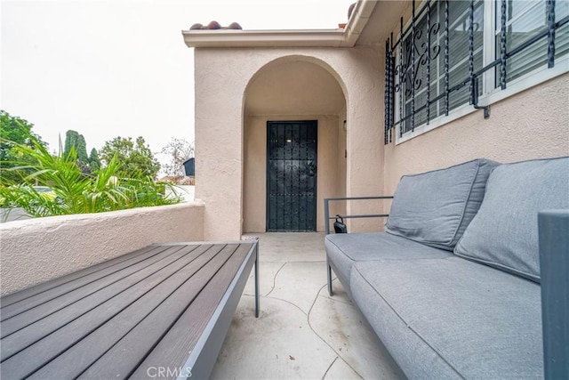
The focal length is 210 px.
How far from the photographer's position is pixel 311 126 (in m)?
4.55

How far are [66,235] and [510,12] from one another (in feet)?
9.50

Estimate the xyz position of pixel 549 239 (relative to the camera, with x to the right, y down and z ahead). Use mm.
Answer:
(371, 70, 290)

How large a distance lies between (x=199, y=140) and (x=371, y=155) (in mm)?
2186

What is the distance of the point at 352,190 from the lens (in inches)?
103

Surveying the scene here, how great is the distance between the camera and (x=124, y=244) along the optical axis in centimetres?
135

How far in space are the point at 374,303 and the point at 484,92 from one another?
166 cm

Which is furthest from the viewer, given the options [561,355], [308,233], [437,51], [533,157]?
[308,233]

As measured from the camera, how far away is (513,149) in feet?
4.01

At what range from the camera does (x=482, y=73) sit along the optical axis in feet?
4.57

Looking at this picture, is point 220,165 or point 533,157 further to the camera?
point 220,165

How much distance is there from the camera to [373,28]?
2.40 meters

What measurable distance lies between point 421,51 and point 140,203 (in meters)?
3.12

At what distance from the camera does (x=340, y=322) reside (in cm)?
135

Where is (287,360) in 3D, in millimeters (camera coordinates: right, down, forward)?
(16, 859, 1043)

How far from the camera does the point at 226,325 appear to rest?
705 millimetres

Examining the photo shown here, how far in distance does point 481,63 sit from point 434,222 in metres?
1.25

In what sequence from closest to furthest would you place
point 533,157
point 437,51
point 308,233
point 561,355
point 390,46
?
point 561,355
point 533,157
point 437,51
point 390,46
point 308,233

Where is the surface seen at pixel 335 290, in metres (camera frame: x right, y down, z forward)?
(0.44, 0.87, 1.79)

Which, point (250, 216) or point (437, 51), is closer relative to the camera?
point (437, 51)

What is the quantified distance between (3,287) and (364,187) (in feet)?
9.24

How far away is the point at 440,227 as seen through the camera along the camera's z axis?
1.24 m
